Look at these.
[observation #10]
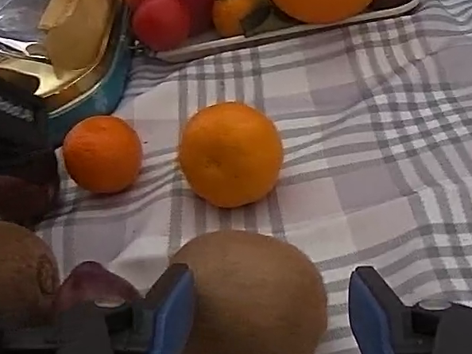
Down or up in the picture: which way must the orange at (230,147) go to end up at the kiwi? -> down
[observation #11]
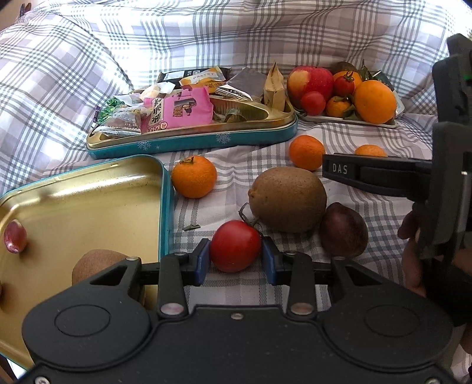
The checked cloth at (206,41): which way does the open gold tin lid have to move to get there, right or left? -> right
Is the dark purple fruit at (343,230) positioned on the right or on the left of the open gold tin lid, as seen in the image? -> right
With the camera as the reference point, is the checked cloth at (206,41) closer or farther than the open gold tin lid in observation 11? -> farther
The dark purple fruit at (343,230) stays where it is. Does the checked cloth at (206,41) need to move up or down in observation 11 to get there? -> down
